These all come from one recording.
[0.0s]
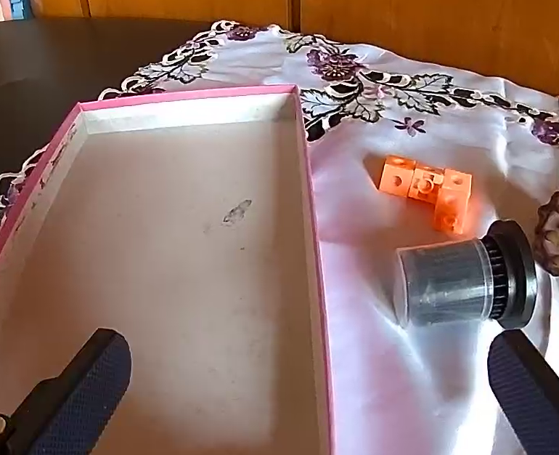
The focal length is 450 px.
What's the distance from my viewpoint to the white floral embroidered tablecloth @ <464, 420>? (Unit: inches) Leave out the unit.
7.1
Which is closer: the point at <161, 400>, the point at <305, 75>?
point at <161, 400>
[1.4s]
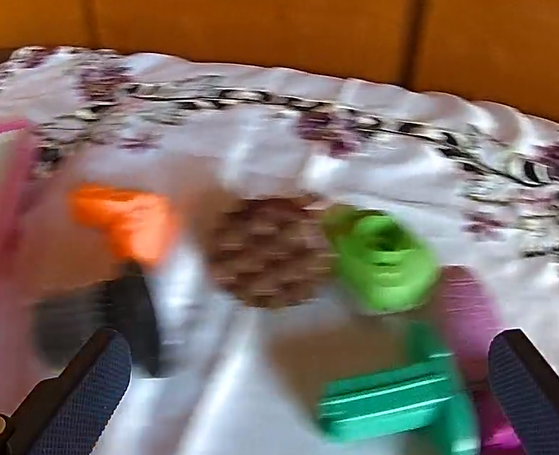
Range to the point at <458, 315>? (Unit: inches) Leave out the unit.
8.3
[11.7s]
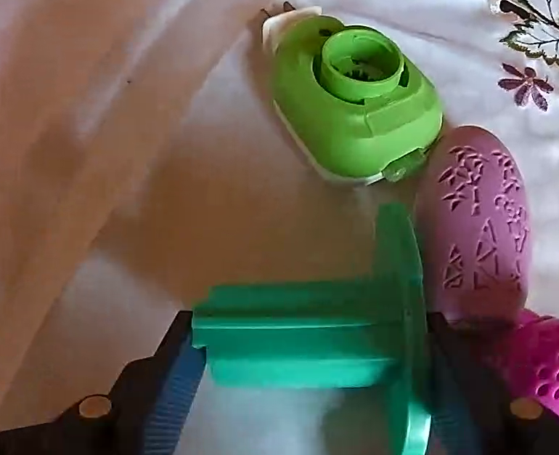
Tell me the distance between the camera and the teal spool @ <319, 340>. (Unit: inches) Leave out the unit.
4.1
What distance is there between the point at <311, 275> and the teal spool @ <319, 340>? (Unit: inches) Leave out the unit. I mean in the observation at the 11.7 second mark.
1.7
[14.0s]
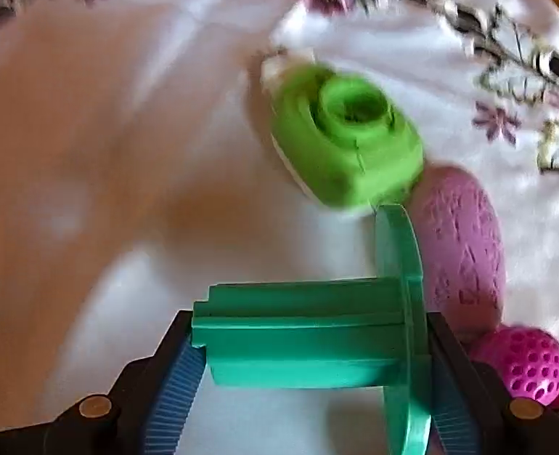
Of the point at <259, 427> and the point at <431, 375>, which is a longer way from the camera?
point at <259, 427>
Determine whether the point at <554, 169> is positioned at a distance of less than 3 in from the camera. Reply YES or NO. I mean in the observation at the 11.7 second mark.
NO
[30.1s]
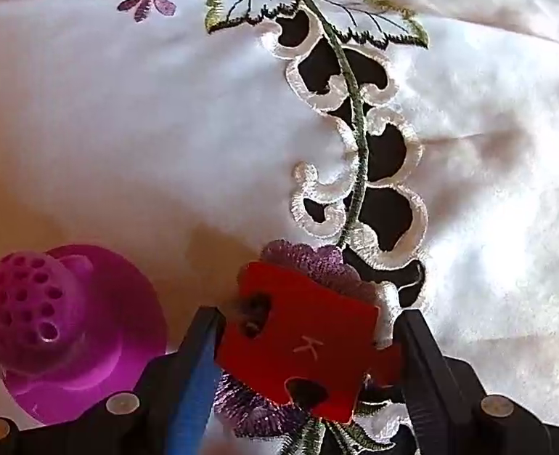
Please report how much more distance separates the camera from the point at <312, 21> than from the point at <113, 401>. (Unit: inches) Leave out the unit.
3.4
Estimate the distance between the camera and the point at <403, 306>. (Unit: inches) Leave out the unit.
5.1
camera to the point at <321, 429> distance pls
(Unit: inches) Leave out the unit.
4.5
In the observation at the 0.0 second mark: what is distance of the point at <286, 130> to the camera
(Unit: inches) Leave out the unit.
13.2
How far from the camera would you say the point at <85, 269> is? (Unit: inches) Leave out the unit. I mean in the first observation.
9.9
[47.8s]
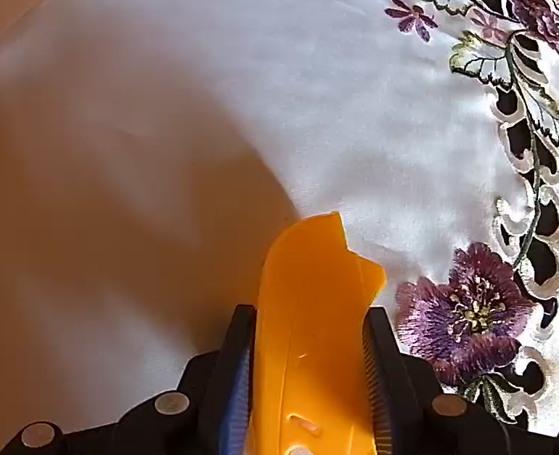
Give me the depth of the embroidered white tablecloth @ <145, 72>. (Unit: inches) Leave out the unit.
5.7
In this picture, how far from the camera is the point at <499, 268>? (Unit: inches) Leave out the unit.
6.2
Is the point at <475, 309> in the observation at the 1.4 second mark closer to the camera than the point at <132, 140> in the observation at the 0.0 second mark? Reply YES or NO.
YES
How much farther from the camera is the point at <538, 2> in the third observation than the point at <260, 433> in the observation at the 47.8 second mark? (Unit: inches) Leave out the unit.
4.3
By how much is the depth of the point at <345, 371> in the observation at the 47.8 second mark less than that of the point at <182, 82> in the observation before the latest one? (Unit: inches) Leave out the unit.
2.2
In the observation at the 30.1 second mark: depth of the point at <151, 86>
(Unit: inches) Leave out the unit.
6.0
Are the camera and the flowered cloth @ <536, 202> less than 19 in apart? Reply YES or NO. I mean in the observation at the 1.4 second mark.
YES
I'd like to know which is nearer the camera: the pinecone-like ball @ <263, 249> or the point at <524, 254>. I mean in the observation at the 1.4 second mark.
pinecone-like ball @ <263, 249>
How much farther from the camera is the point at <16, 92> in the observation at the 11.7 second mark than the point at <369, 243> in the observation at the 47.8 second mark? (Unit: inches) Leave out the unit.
1.2
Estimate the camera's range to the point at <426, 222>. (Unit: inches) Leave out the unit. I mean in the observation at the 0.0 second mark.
10.7
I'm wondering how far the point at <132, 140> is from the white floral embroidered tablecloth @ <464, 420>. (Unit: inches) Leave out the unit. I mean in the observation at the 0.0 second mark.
11.9
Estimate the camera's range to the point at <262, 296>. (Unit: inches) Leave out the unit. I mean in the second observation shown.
9.0
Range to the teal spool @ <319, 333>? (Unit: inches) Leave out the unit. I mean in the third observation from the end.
4.2
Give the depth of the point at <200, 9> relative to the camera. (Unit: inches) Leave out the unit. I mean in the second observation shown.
17.2
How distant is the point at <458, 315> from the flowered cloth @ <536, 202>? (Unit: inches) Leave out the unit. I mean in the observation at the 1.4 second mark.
5.8
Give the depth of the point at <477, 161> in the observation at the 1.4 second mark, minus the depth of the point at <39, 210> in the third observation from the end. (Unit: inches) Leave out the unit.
5.9
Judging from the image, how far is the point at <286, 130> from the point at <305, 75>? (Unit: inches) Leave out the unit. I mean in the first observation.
3.9
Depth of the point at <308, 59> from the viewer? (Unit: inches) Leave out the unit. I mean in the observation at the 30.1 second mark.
6.4
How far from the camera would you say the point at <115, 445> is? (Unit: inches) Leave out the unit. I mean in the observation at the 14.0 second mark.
2.8
